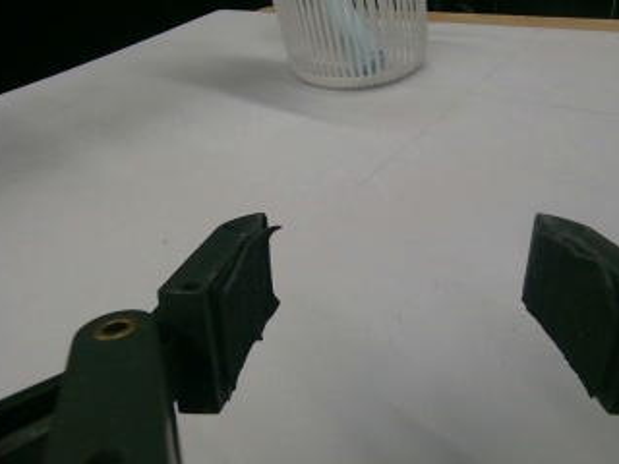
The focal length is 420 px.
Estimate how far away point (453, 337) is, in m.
0.161
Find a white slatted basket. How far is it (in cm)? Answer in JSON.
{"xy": [354, 39], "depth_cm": 31.6}
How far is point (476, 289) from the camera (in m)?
0.177
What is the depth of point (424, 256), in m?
0.194
